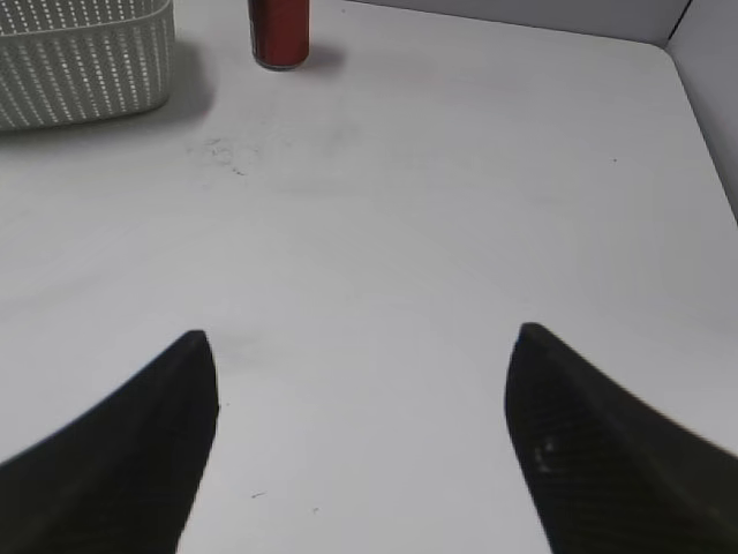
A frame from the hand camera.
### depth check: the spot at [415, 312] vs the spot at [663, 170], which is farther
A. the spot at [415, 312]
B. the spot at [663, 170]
B

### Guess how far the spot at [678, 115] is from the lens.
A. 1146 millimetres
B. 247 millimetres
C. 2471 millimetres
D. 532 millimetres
D

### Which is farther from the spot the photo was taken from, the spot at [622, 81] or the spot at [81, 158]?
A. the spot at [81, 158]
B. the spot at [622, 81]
B

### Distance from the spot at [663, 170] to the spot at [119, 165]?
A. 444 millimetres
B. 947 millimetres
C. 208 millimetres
A

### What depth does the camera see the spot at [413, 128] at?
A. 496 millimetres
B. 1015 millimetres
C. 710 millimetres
A

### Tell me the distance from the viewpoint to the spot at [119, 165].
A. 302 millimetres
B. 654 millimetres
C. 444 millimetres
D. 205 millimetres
C

